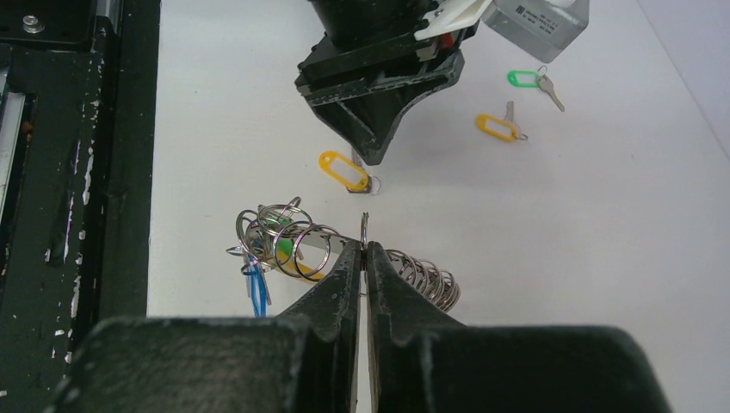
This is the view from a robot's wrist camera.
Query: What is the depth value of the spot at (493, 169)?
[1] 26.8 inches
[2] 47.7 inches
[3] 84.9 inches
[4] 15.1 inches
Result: 4
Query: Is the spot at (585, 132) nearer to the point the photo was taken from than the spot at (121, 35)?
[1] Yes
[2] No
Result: 2
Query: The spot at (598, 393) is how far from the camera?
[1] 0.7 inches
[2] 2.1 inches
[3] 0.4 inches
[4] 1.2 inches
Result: 4
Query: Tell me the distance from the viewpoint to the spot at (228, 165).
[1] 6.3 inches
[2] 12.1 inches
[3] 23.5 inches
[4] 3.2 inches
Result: 2
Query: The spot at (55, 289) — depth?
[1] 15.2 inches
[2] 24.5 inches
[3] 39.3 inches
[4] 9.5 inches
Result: 4
